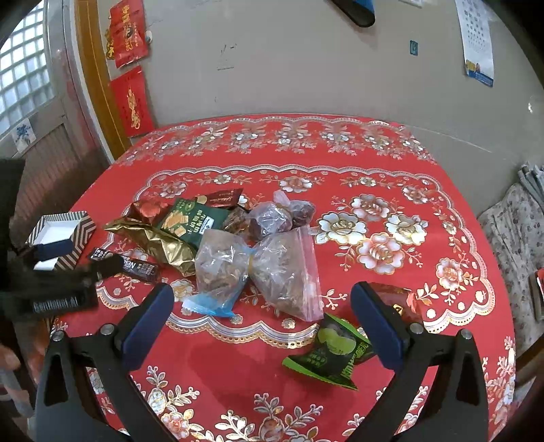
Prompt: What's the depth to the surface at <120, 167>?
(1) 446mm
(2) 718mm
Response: 1

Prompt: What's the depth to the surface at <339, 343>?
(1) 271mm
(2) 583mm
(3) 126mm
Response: 3

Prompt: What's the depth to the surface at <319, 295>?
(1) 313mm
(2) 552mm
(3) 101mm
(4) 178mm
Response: 4

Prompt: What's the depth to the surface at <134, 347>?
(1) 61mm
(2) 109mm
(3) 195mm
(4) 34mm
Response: 1

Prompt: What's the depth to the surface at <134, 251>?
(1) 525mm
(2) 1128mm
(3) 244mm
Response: 3

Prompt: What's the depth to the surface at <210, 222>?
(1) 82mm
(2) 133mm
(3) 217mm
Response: 3

